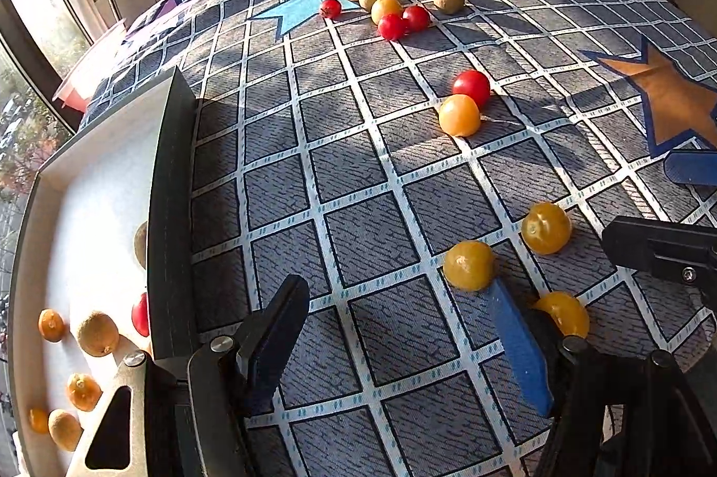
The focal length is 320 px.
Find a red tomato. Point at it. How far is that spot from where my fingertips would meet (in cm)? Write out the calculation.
Where the fingertips would meet: at (397, 279), depth ≈ 13.1 cm
Red tomato: at (472, 84), depth ≈ 16.3 cm
Forward = object depth - fingertip depth = 16.3 - 13.1 = 3.2 cm
Right of the fingertips ≈ 4.0 cm
Down from the fingertips ≈ -9.4 cm
Straight-line distance = √(forward² + right² + down²) = √(3.2² + 4.0² + (-9.4)²) = 10.7 cm
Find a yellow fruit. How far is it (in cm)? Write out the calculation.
Location: (469, 263)
Opposite edges: (466, 291), (470, 240)
Span in pixels = √((470 - 466)² + (291 - 240)²) = 51 px
True span ≈ 1.9 cm
Distance from the camera = focal length · true span / span in pixels = 320 · 1.9 / 51 = 11.9 cm
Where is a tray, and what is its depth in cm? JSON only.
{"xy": [122, 174], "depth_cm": 18.0}
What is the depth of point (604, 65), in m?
0.188
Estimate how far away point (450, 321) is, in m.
0.119
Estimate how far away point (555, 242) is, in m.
0.116
